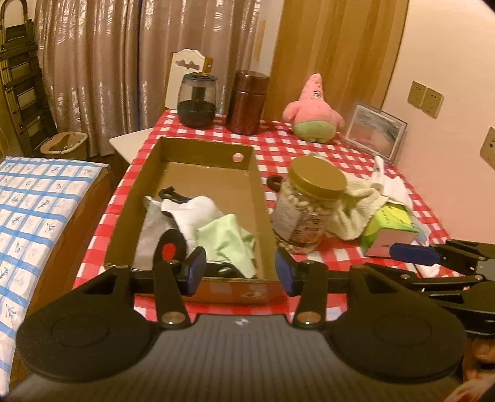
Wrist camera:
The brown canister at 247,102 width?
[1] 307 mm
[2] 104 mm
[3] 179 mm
[2]
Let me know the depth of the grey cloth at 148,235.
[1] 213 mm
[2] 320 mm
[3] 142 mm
[2]
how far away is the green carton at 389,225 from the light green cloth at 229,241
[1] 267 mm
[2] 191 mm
[1]
